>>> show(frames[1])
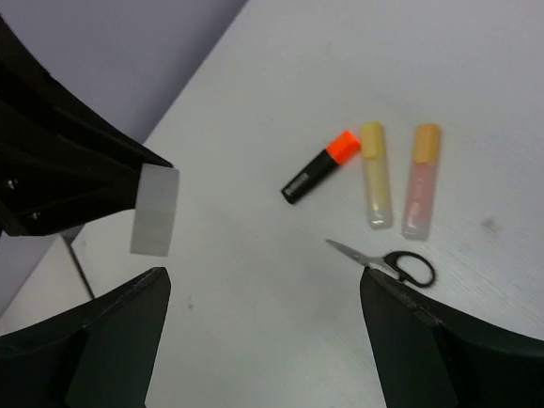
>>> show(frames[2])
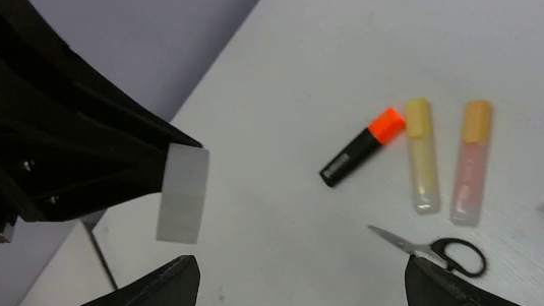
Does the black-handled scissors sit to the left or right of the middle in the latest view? right
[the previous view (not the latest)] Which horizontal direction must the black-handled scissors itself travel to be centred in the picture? left
